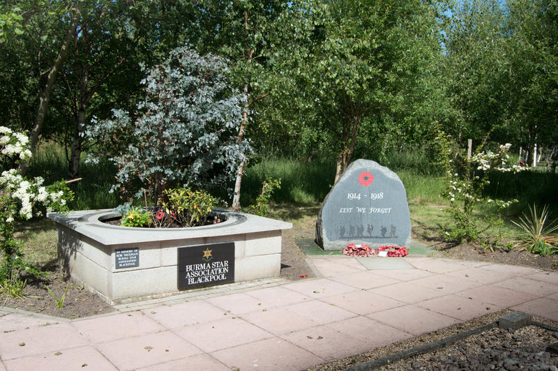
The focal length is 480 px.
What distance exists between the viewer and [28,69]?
11.7m

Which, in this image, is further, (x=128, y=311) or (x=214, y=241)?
(x=214, y=241)

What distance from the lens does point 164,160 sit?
6.83 meters

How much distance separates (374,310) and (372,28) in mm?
8173

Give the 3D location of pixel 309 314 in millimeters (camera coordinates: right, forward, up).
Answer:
(327, 5219, -1393)

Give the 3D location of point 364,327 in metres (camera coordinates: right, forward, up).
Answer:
(0.86, 4.86, -1.42)

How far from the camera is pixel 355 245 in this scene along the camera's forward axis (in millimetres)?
8656

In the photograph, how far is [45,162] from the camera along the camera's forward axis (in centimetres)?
1445

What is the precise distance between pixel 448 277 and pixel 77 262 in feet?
17.1

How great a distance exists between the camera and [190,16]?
10.5 metres

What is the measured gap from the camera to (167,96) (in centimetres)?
671

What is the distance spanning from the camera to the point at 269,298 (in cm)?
584

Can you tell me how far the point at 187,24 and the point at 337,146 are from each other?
8326 mm

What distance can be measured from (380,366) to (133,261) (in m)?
3.08

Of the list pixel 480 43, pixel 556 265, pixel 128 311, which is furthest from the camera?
pixel 480 43

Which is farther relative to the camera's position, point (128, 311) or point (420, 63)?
point (420, 63)

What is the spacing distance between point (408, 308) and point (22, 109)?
11027 millimetres

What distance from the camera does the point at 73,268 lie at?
258 inches

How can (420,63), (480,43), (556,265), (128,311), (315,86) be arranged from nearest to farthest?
1. (128,311)
2. (556,265)
3. (315,86)
4. (420,63)
5. (480,43)

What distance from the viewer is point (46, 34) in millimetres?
10234

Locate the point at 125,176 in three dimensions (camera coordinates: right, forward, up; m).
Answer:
(-2.11, 6.67, 0.12)

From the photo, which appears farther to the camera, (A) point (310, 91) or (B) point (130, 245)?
(A) point (310, 91)

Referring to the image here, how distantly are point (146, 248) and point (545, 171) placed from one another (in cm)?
1931
